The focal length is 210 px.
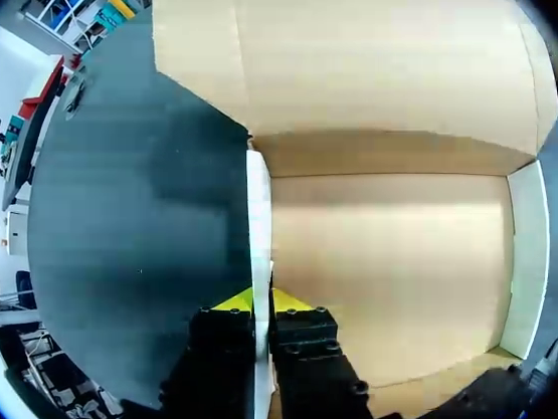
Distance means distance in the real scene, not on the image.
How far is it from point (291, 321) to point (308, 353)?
15 millimetres

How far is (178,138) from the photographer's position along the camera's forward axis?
0.14 m

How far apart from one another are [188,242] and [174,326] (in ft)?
0.20

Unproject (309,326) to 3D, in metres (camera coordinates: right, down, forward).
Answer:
(0.011, 0.040, 0.064)

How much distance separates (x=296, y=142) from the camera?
0.305 ft

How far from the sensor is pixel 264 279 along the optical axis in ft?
0.27

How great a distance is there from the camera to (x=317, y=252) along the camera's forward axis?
0.387ft

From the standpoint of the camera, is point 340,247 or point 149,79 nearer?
point 340,247

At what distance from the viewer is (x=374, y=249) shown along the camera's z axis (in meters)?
0.11

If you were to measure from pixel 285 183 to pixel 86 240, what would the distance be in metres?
0.20

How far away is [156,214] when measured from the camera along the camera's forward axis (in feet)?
0.43

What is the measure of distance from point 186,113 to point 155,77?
0.268 feet

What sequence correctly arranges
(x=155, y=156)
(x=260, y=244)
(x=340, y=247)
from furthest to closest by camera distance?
(x=155, y=156)
(x=340, y=247)
(x=260, y=244)

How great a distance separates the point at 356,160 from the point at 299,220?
46 mm

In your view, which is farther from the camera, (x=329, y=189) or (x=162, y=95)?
(x=162, y=95)

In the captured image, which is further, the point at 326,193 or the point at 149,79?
the point at 149,79

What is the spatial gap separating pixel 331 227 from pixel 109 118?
0.817ft

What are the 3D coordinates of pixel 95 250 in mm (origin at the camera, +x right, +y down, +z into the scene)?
(-172, 39, 141)

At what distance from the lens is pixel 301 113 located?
75 millimetres

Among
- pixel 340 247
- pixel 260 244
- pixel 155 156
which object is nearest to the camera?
pixel 260 244

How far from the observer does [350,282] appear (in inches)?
4.52

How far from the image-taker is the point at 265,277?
82 millimetres

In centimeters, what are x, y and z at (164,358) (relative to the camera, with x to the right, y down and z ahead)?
(-8.6, 11.5, 11.6)
